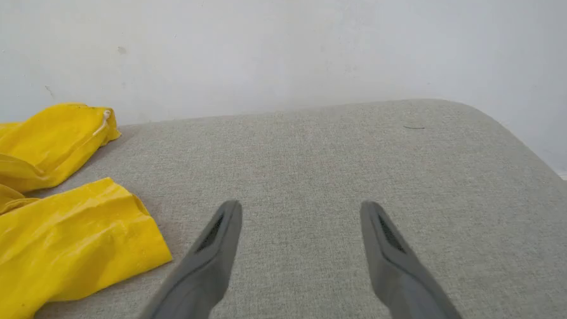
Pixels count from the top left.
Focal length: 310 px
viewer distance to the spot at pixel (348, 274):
179 mm
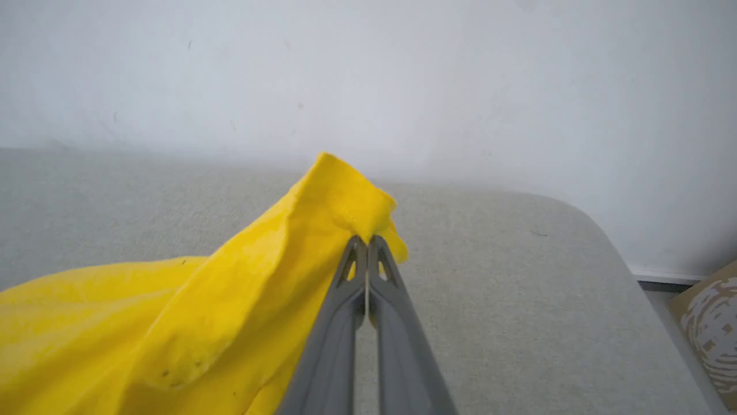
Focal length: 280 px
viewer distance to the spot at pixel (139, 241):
282 mm
